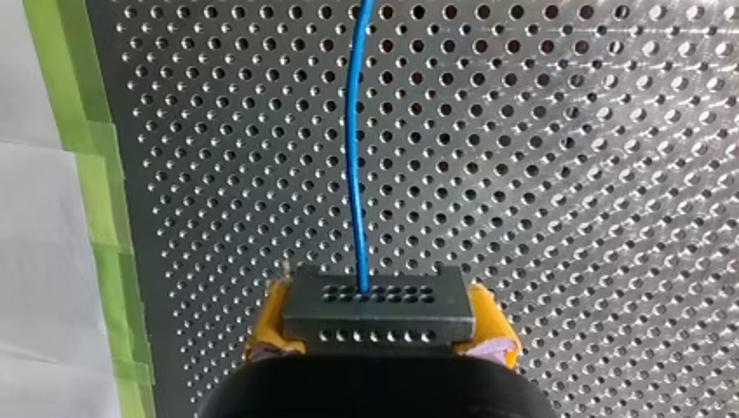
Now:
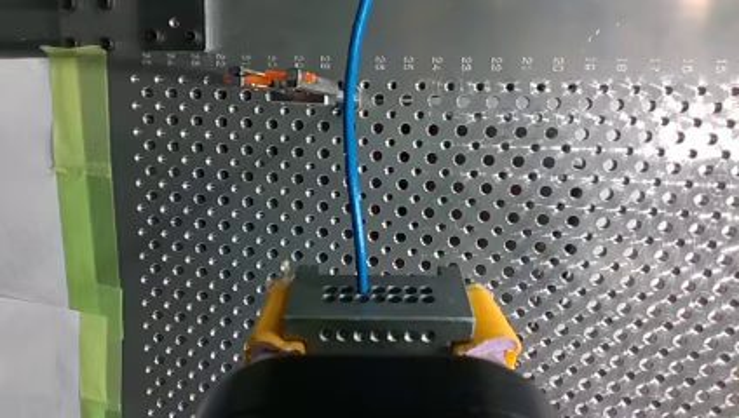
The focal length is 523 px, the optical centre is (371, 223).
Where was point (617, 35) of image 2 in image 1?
out of view
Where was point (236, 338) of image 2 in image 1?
[242, 173]
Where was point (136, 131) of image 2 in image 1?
out of view
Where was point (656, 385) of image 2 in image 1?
[701, 201]
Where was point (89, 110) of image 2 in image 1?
out of view
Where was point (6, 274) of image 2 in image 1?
out of view
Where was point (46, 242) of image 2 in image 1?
[26, 77]
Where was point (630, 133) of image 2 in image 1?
out of view
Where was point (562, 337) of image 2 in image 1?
[599, 152]
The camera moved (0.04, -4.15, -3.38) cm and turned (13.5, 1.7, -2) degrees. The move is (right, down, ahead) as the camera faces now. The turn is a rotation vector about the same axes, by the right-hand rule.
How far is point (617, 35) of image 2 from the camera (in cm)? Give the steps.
Match in image 1: out of view, so can't triangulate
Depth by eye ~ 34.1 cm
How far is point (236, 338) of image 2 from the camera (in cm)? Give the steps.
Match in image 1: (242, 173)
Lens distortion: small
Without the rotation = (242, 173) rotated by (-13.5, -1.7, 2) degrees = (224, 292)
Parallax in y = 292 - 338 = -46 px
Pixels from centre = 292 - 223 = 69 px
Depth = (focal length * move down - pixels from centre * move ahead) / parallax = (523 * (-4.15) - 69 * (-3.38)) / (-46) = (-2170.45 - (-233.22)) / (-46) = -1937.23 / (-46) = 42.1 cm
